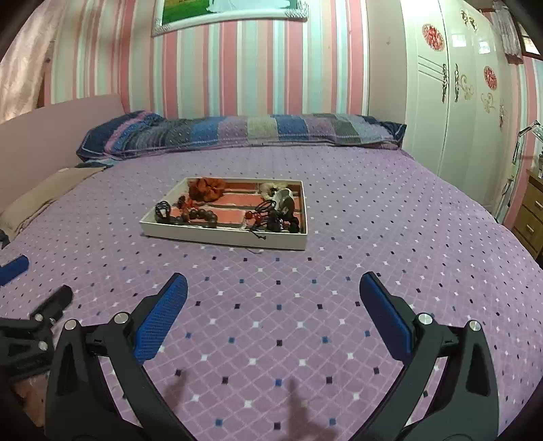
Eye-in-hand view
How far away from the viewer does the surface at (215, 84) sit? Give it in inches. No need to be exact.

57 inches

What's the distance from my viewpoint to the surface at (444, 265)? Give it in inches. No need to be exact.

11 inches

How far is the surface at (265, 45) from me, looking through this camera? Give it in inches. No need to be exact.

50 inches

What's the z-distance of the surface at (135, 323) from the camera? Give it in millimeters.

62 millimeters

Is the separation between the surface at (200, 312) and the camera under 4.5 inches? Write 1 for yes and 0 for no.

0

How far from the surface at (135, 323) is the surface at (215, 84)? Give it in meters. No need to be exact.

1.84 meters

